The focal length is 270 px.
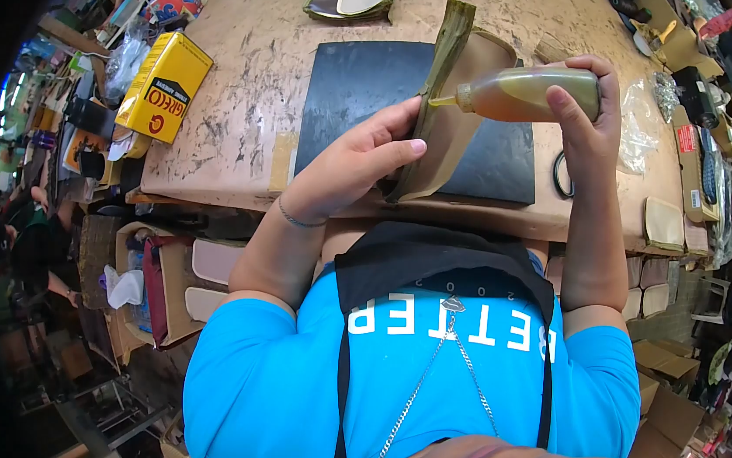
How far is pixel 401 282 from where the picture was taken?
0.23 m

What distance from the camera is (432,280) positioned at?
253mm

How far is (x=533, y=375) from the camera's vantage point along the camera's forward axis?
17.4 cm

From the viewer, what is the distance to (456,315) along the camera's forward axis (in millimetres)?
230

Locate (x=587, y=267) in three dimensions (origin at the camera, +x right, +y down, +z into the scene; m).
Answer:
(0.255, 0.044, 0.231)

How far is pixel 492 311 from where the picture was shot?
228mm

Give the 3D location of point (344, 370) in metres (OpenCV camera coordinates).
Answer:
(-0.019, 0.108, 0.186)

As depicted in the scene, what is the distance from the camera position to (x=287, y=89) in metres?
0.47

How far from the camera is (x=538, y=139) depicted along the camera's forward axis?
40.1 centimetres

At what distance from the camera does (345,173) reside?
0.699 feet

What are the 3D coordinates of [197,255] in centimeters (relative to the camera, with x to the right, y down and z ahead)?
(-49.6, 7.4, 67.6)

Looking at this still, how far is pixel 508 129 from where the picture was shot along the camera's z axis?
38.9 cm

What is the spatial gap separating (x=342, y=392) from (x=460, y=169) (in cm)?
35.9

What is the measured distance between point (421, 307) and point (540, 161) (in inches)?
14.39

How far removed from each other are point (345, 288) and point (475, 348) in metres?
0.13
